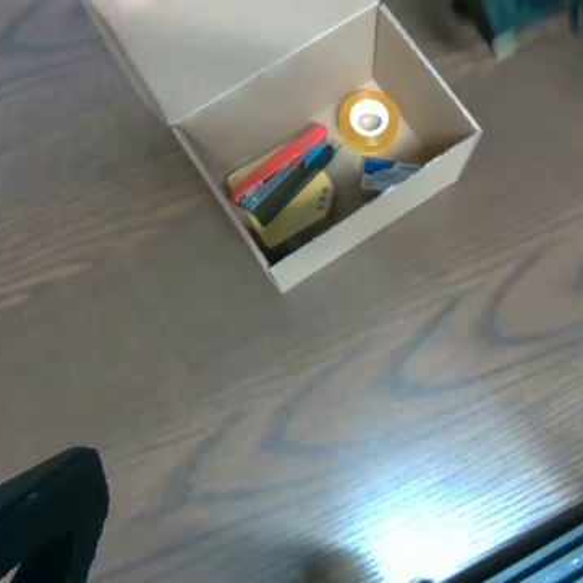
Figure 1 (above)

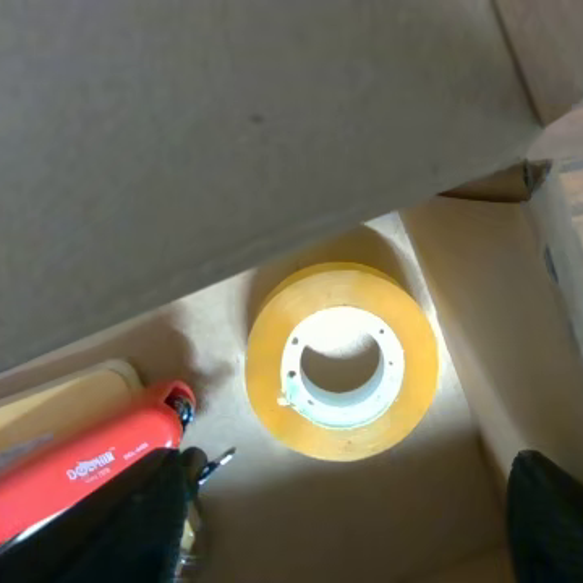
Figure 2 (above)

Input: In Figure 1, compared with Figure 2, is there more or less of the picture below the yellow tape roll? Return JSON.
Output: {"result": "more"}
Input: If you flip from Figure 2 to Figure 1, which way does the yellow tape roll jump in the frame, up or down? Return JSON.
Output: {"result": "up"}
